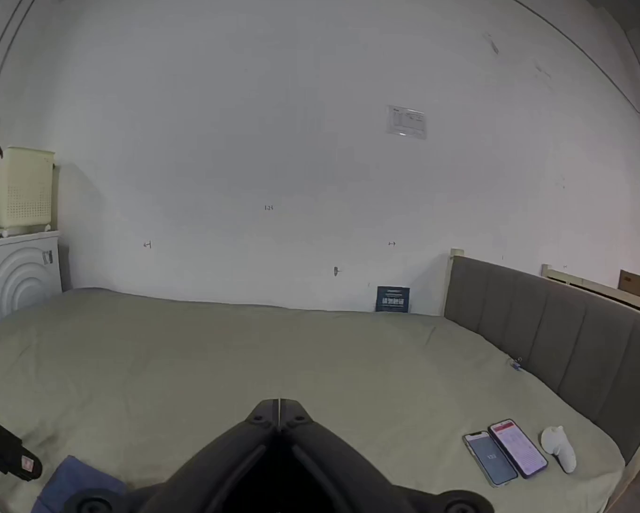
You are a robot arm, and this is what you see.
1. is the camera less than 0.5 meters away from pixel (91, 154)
no
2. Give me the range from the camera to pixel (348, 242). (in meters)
1.29 meters
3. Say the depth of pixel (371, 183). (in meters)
1.27 meters
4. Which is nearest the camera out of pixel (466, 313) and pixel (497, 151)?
pixel (466, 313)
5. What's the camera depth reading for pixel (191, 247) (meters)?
1.22 meters
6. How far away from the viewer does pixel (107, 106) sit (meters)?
1.07 meters
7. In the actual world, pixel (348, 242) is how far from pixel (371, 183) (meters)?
0.31 meters
